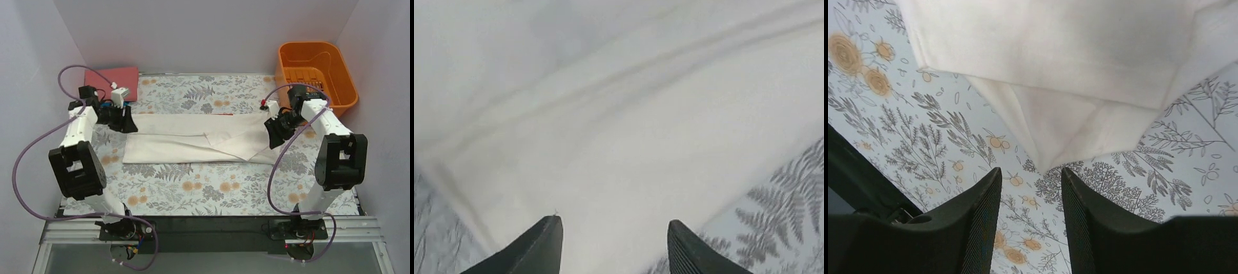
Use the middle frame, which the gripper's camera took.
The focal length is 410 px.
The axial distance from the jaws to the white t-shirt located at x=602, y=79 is 13 centimeters.
